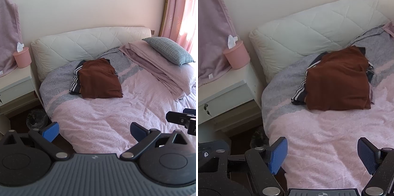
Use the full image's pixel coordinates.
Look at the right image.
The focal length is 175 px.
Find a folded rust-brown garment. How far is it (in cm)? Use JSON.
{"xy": [338, 85], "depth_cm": 66.4}
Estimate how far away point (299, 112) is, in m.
0.66
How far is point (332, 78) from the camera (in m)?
0.68
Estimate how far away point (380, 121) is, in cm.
53.1
